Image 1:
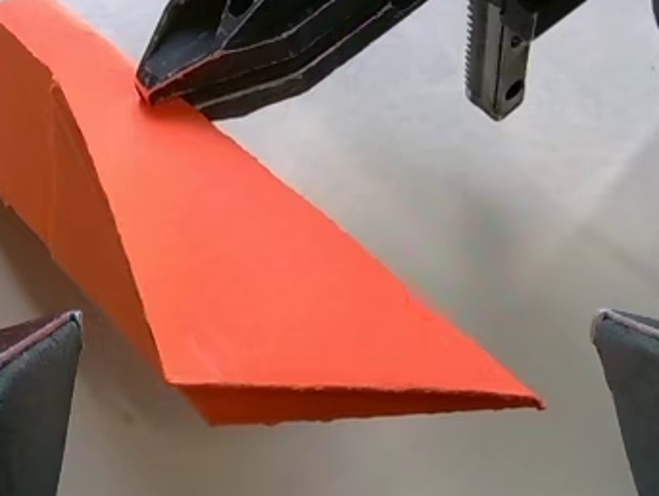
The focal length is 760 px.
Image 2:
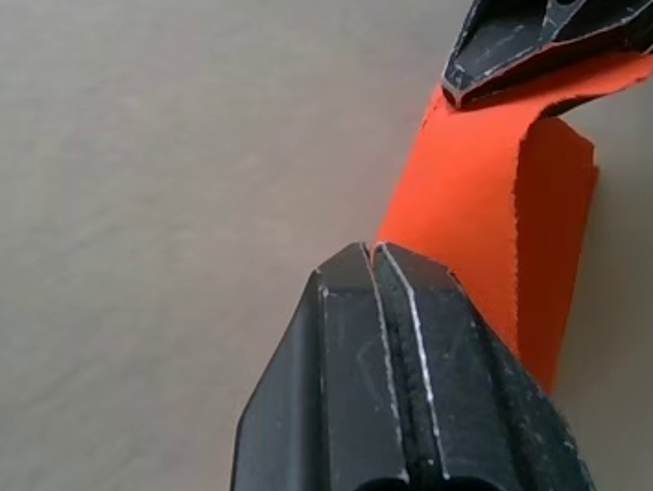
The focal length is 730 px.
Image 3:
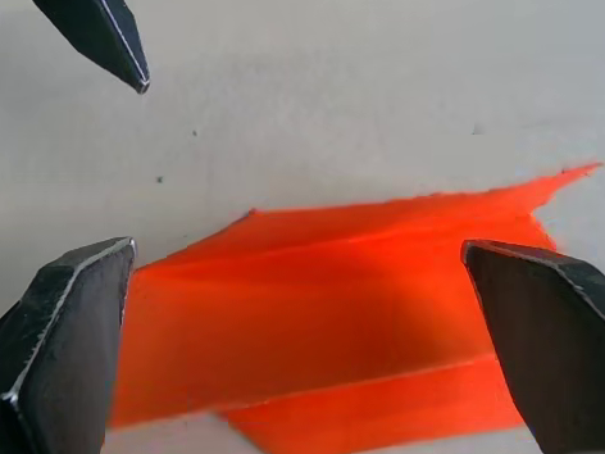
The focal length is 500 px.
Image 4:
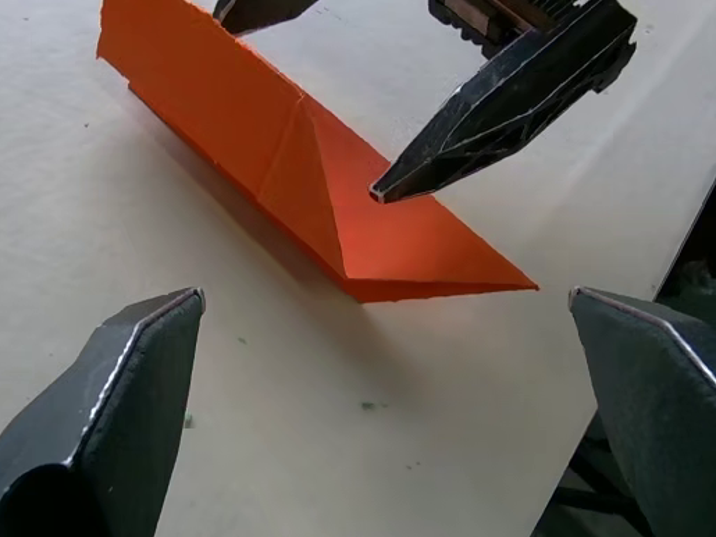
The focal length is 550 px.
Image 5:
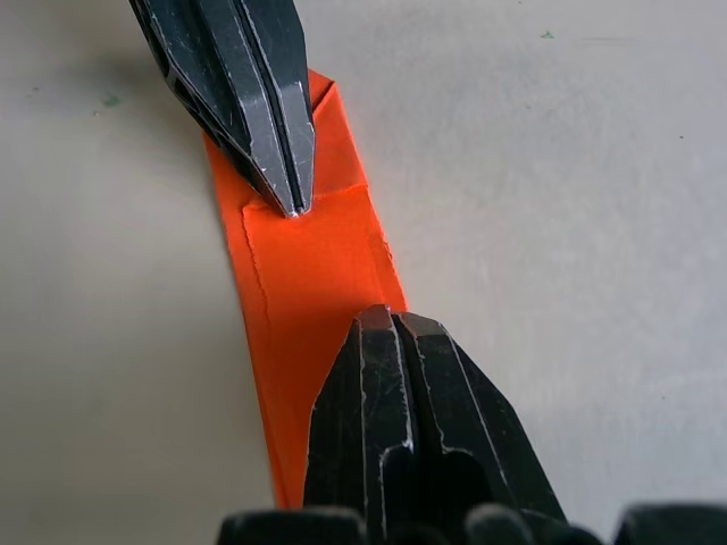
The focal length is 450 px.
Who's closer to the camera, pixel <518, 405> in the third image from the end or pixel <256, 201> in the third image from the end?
Pixel <518, 405> in the third image from the end

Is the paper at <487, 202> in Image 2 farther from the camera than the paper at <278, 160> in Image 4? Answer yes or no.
No

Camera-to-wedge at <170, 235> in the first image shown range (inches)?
4.7 in

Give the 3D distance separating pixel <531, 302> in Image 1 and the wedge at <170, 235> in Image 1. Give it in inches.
4.6 in

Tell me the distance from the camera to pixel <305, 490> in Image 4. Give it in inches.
5.4 in

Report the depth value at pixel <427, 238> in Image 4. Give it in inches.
5.9 in

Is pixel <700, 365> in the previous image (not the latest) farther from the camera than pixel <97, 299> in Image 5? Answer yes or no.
No

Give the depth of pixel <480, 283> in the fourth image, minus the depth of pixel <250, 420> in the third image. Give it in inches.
0.9 in

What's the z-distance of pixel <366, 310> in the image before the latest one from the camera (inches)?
6.8 in

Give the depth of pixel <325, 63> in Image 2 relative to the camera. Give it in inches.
6.1 in

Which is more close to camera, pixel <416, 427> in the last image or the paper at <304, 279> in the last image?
Pixel <416, 427> in the last image

